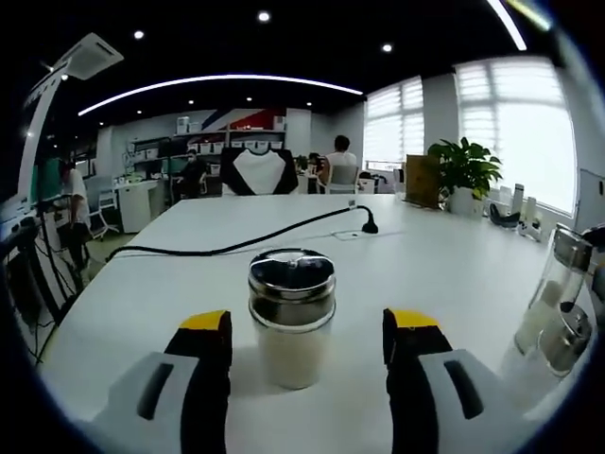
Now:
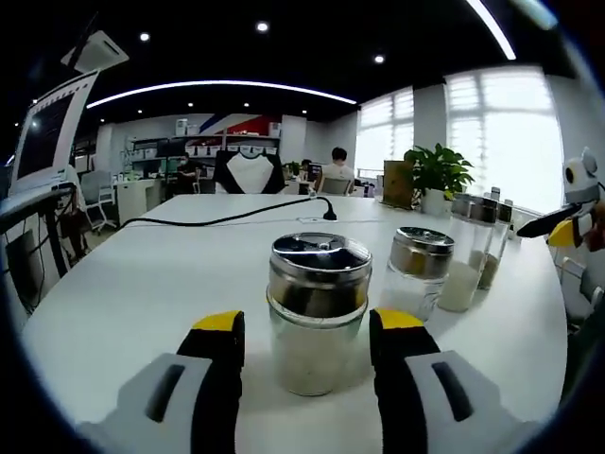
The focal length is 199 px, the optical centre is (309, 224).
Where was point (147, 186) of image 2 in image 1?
[150, 188]
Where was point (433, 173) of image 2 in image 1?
[460, 170]
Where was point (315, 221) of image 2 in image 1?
[355, 237]
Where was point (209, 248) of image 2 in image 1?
[229, 302]
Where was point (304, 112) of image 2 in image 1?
[309, 104]
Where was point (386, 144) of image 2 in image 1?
[395, 135]
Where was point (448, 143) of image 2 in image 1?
[461, 134]
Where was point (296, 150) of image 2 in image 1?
[302, 144]
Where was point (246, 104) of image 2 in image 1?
[248, 98]
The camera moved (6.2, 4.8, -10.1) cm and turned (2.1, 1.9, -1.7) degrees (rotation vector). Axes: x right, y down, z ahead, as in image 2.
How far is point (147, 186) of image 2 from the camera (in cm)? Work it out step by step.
Match in image 1: (150, 188)
Lens distortion: too large to triangulate
Depth ≈ 250.1 cm
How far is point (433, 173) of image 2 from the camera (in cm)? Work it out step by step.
Match in image 1: (460, 170)
Lens distortion: too large to triangulate
Depth ≈ 79.4 cm
